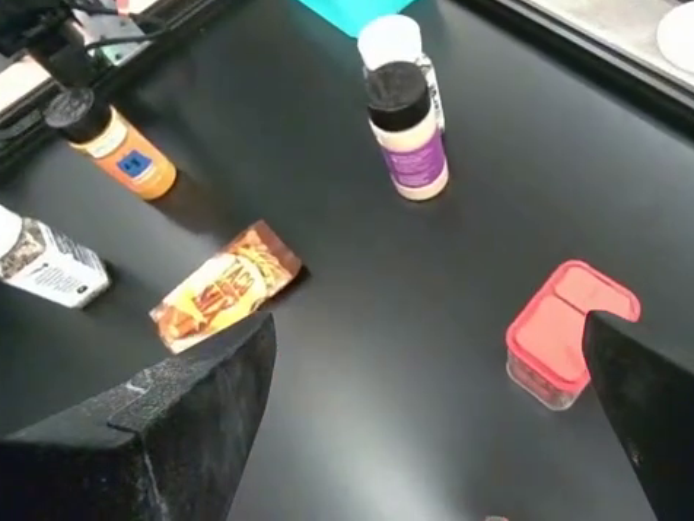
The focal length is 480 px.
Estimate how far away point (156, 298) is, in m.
0.42
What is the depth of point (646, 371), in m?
0.09
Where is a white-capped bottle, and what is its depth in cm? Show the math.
Position in the image: (5, 241)
Endpoints: (16, 287), (48, 228)
Size in pixels = √((48 - 16)² + (287 - 228)²) = 67 px
Actual size ≈ 5.1 cm
Depth = focal length × actual size / size in pixels = 480 × 5.1 / 67 = 36.5 cm
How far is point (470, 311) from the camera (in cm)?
35.5
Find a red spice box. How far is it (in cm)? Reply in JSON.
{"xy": [548, 369], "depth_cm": 25.3}
